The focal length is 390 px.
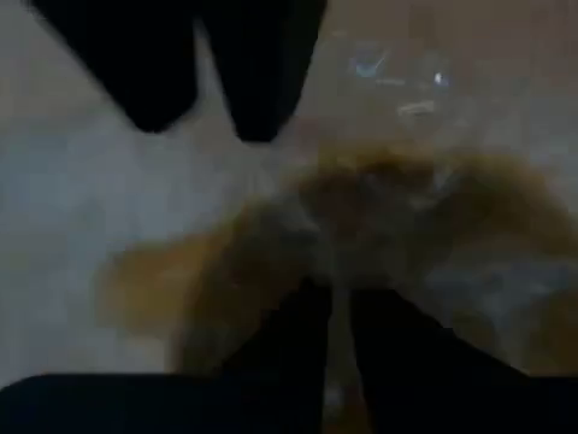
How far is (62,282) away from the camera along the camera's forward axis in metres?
0.169

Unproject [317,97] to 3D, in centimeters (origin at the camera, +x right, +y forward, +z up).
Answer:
(1.1, 15.4, 4.7)

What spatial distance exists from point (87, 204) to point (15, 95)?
0.169 ft

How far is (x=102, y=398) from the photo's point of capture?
35mm

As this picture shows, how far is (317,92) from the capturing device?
154mm

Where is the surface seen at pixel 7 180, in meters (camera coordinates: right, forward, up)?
(-0.118, 0.166, 0.015)

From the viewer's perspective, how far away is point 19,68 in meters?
0.157

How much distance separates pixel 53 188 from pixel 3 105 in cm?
3.8

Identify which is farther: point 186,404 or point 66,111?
point 66,111

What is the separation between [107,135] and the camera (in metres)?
0.160

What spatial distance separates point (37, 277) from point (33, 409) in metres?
0.160

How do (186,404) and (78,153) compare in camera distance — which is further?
(78,153)

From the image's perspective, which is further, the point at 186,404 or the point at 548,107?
the point at 548,107

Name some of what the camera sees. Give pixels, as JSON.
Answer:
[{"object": "mug", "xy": [334, 261]}]

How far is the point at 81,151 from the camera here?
16.2 cm

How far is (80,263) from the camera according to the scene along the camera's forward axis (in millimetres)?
166

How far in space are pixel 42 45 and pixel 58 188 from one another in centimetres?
5.7

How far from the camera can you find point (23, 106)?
160 millimetres
